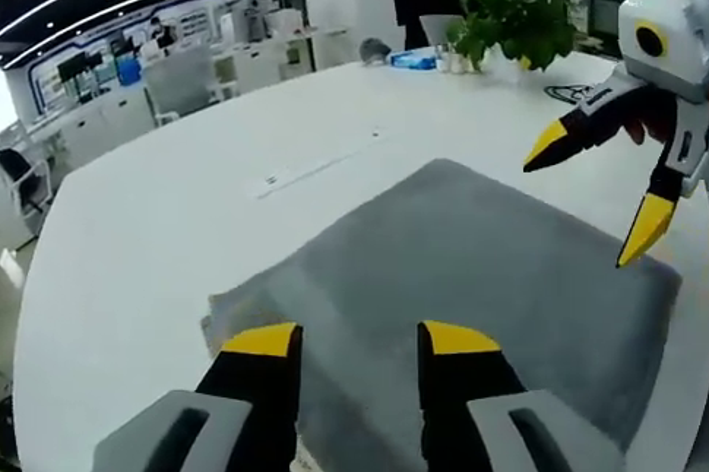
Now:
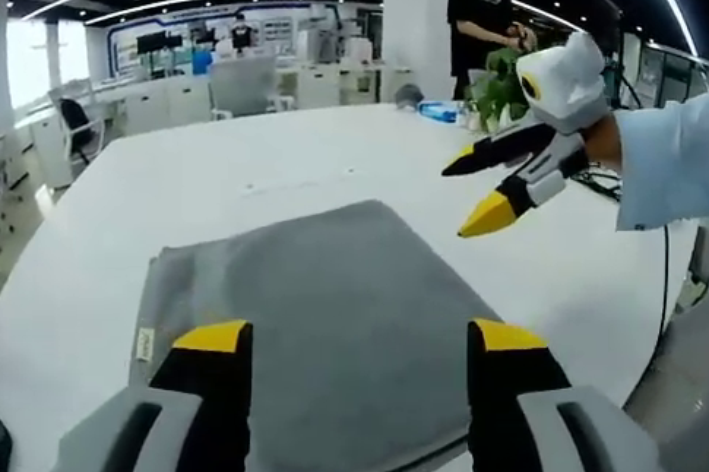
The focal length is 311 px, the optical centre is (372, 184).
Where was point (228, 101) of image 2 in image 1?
[169, 102]
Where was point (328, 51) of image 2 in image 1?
[256, 29]
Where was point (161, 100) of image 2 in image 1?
[98, 121]
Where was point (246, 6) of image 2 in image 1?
[159, 6]
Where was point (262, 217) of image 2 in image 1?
[315, 212]
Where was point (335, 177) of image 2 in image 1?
[363, 145]
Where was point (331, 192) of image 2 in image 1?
[373, 162]
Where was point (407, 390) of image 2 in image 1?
[604, 338]
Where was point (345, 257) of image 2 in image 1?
[455, 230]
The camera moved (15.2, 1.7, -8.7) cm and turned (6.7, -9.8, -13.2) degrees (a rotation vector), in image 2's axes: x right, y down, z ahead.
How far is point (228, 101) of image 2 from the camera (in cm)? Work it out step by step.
In image 1: (169, 102)
Lens distortion: too large to triangulate
Estimated depth ≈ 224.7 cm
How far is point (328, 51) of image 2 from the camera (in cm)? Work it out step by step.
In image 1: (256, 29)
Lens distortion: too large to triangulate
Estimated depth ≈ 337.6 cm
